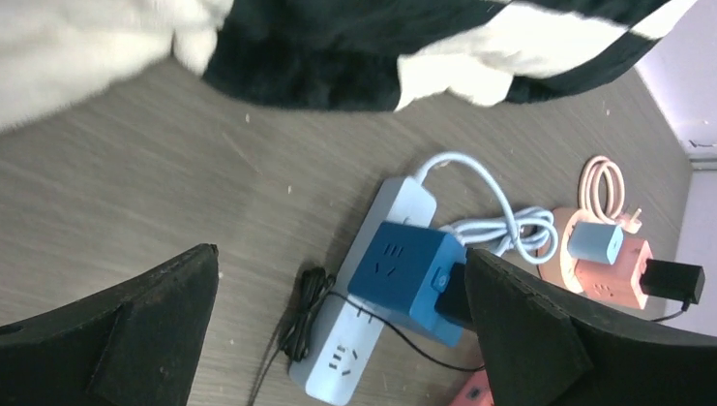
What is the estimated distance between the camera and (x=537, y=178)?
48.9 centimetres

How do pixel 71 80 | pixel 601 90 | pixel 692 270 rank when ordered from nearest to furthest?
pixel 71 80, pixel 692 270, pixel 601 90

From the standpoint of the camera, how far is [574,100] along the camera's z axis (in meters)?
0.533

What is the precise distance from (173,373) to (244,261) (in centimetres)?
16.4

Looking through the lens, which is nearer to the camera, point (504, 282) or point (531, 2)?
point (504, 282)

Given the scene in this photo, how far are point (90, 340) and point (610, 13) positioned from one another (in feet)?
1.075

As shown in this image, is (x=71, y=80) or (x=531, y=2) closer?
(x=71, y=80)

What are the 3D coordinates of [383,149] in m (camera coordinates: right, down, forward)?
(0.020, -0.043, 0.341)

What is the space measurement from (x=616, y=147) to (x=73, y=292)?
676 mm

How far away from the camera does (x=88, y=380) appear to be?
7.4cm

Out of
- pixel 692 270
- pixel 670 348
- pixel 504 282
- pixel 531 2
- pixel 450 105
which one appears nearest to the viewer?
pixel 670 348

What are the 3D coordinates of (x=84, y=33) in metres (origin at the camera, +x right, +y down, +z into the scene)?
(-0.123, -0.076, 0.183)

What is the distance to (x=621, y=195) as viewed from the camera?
600 millimetres

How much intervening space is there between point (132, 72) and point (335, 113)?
0.458 feet

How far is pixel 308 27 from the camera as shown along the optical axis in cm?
21.7

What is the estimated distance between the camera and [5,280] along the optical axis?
0.645 ft

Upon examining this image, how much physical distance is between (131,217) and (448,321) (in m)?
0.197

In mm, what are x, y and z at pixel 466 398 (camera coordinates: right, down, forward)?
(105, 190, 406)

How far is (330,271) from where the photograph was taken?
0.314 metres

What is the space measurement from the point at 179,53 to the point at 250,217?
0.349 ft

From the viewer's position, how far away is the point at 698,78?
67.0 centimetres

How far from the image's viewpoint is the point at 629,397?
0.064 m

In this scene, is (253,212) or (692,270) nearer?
(253,212)
